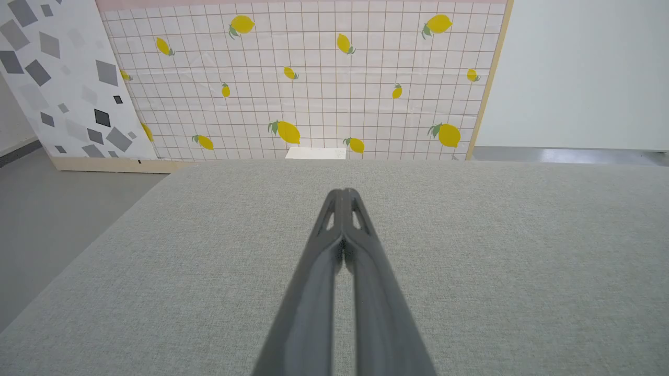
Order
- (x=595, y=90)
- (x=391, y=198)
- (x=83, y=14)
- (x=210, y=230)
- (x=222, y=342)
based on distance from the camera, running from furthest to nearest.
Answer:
1. (x=595, y=90)
2. (x=83, y=14)
3. (x=391, y=198)
4. (x=210, y=230)
5. (x=222, y=342)

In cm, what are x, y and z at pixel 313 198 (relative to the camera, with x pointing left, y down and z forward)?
(2.8, 2.7, 34.4)

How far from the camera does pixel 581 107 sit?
984mm

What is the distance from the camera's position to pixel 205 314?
0.216 m

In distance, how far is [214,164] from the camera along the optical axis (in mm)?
466

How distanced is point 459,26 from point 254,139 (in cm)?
76.4

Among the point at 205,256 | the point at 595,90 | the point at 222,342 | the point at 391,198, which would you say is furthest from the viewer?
the point at 595,90

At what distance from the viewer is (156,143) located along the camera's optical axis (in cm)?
100.9

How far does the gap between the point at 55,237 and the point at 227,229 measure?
3.130ft

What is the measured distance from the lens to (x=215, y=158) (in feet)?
3.345

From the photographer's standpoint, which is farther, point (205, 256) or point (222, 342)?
point (205, 256)

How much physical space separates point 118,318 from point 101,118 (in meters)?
1.089

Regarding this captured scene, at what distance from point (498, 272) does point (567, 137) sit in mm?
1204

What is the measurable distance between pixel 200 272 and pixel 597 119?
1.475 meters

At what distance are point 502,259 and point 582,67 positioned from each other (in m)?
1.121

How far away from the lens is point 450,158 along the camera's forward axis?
95.0 centimetres

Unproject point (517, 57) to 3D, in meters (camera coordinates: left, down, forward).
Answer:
(-0.668, -0.441, 0.906)

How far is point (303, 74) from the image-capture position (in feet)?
2.710

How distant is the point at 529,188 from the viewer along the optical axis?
1.165 feet

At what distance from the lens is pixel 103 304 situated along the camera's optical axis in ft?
0.746

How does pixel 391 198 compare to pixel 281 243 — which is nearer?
pixel 281 243

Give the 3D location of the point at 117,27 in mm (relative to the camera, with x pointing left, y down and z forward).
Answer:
(688, -479, 769)

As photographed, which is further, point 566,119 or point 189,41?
point 566,119
